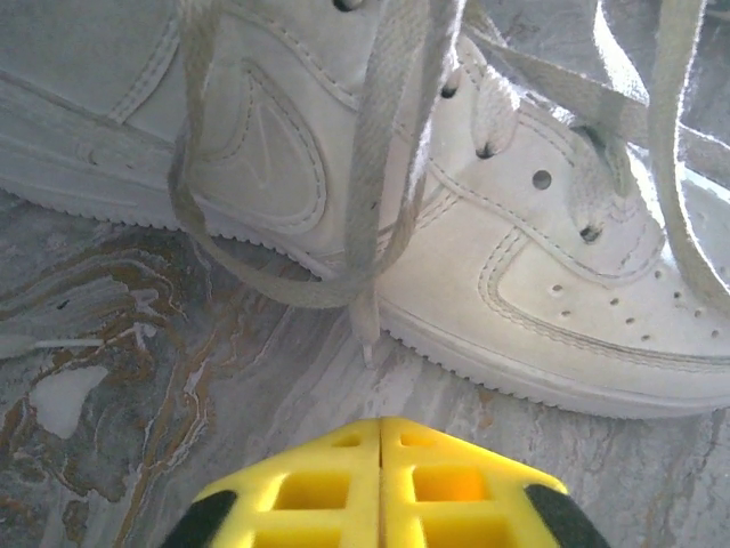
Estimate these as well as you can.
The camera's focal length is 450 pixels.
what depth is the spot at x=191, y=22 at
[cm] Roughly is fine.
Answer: It's 7 centimeters away.
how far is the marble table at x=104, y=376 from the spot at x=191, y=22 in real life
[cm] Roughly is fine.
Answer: 11 centimeters
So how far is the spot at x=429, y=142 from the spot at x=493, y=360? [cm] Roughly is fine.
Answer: approx 6 centimeters
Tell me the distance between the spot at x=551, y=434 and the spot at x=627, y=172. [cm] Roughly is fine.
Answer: About 9 centimeters.
